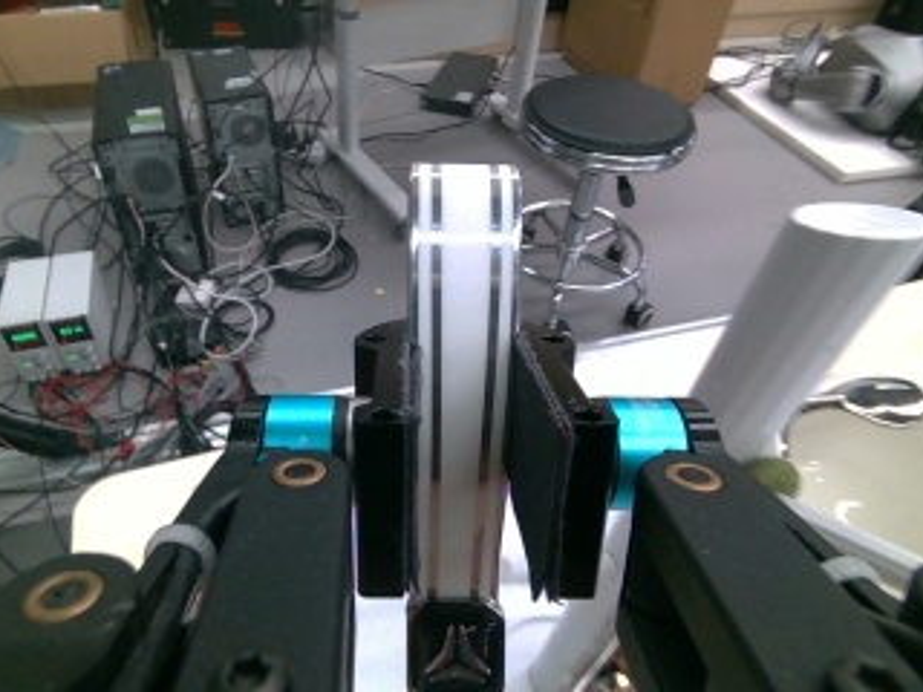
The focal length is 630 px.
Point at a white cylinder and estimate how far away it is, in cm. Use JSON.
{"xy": [849, 246], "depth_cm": 10.2}
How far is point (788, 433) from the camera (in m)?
0.269
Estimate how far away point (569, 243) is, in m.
1.326
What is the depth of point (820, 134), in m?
1.993
